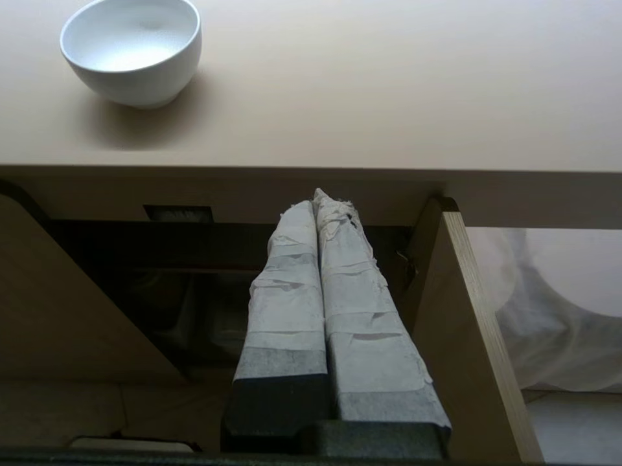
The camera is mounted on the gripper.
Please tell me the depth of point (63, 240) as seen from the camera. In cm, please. ~45.9 centimetres
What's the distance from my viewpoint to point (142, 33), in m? ~0.382 metres
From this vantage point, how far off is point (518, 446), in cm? ~27.4 centimetres
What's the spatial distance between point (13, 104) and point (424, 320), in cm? ~45.6 centimetres
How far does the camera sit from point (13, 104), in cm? ~37.0 centimetres
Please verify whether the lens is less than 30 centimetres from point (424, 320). No
